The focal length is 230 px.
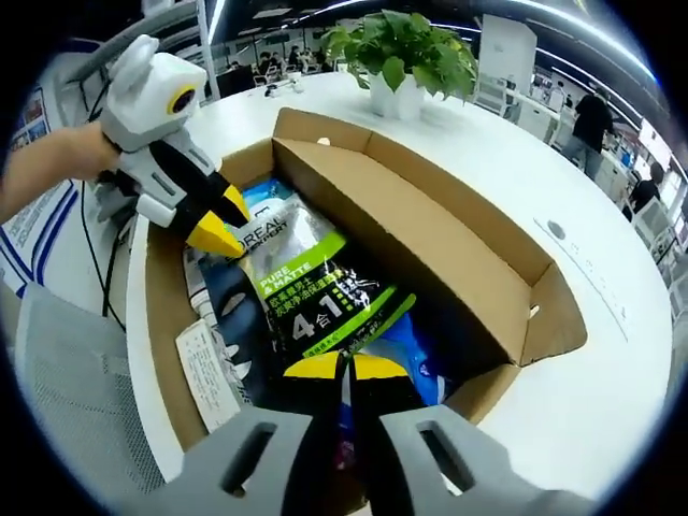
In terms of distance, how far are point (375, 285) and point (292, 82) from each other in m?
1.038

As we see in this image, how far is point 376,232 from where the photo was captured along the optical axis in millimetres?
137

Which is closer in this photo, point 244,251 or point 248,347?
point 248,347

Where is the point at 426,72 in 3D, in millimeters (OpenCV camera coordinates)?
(168, -376, 333)

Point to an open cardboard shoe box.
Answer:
(430, 231)

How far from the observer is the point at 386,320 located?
0.127 metres

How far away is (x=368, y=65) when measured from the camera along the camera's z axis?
368 mm

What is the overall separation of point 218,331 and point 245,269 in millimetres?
55

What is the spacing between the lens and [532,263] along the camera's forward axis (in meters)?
0.172

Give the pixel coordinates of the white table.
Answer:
[602,269]

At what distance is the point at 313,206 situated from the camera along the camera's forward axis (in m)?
0.200

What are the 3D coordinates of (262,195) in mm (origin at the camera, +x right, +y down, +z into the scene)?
(-94, -68, 243)

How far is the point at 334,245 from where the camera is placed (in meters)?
0.165

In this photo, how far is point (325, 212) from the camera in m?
0.185

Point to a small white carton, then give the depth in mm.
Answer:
[204, 371], 99 mm

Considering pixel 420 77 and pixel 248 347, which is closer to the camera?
pixel 248 347

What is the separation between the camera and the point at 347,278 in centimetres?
14.7

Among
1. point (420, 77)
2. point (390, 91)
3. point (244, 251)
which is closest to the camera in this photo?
point (244, 251)

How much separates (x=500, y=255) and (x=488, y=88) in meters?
3.263

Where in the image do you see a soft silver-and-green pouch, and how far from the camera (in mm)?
[312, 285], 148 mm

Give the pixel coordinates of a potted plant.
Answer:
[403, 48]

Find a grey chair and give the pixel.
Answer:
[65,409]

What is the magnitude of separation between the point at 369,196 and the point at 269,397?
143 millimetres
